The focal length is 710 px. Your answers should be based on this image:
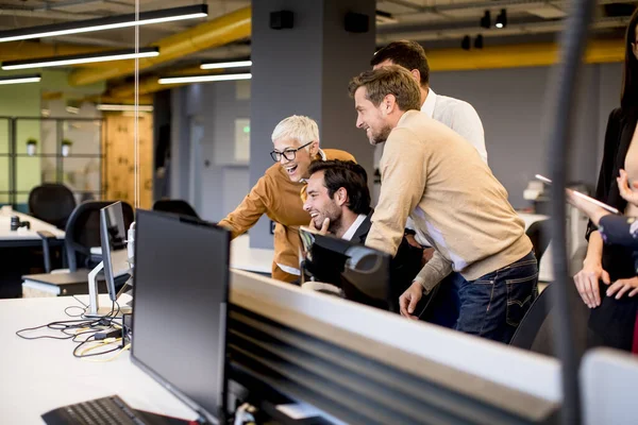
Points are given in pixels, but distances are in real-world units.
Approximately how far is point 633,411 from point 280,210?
7.89ft

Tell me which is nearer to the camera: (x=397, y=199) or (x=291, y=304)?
(x=291, y=304)

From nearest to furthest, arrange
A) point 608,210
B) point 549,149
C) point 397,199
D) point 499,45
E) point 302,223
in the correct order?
point 549,149, point 608,210, point 397,199, point 302,223, point 499,45

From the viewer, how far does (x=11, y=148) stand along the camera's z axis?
41.1ft

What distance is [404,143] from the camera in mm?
2109

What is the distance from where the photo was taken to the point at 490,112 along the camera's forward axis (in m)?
10.3

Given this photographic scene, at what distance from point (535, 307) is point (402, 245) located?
578 mm

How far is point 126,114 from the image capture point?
51.0ft

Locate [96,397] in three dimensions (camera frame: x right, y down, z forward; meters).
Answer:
(-0.55, 0.46, 1.77)

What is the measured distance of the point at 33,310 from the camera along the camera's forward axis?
2.79 meters

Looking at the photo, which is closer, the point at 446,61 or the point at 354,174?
the point at 354,174

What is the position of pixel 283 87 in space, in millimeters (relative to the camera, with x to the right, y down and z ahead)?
(-282, -988, 5633)

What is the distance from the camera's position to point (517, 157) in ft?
33.1

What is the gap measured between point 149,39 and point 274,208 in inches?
367

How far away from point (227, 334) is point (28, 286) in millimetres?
3454

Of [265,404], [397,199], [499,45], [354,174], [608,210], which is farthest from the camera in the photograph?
[499,45]

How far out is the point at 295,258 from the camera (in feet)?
10.0

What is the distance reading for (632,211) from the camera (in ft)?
6.33

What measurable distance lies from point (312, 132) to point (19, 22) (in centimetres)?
881

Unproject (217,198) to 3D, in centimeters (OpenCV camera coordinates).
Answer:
(-196, -28, 1372)

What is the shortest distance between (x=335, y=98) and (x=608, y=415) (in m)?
4.84

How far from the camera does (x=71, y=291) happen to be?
423cm

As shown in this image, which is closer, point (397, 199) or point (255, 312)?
point (255, 312)
